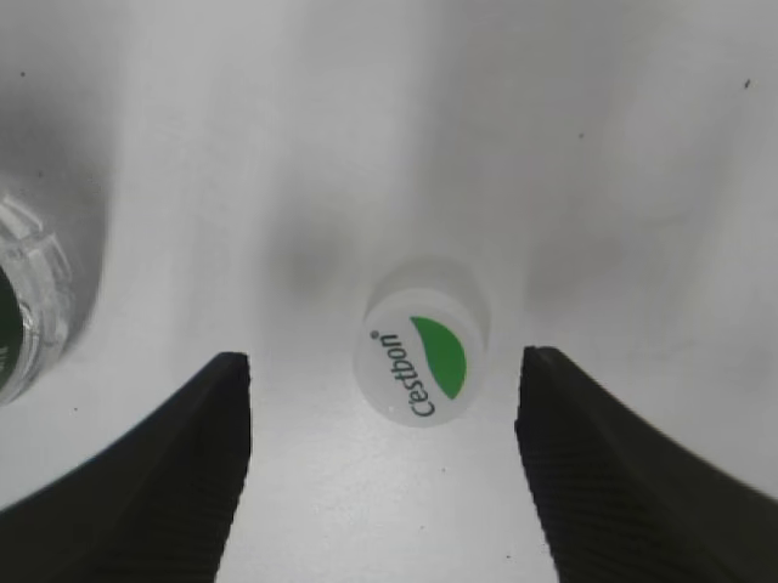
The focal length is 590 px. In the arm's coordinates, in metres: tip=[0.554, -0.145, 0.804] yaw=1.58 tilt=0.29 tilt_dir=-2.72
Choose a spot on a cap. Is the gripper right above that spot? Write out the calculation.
Cap: at (422, 352)
Spot straight below the gripper: (396, 354)
Error right in the picture ~ 0.006 m
Error up in the picture ~ 0.001 m
Picture right, in the arm's axes = (cos(yaw), sin(yaw)) = (cos(1.58), sin(1.58)) = (-0.009, 1.000)
Picture up, in the arm's axes = (-sin(yaw), cos(yaw)) = (-1.000, -0.009)
Move = error right * picture right + error up * picture up = 0.006 * (-0.009, 1.000) + 0.001 * (-1.000, -0.009) = (-0.001, 0.006) m
Goal = tip + move = (0.554, -0.145) + (-0.001, 0.006) = (0.553, -0.139) m
Length of the move = sqrt((-0.001)**2 + 0.006**2) = 0.006 m
Lined up (within 0.02 m)? 0.006 < 0.02, so yes
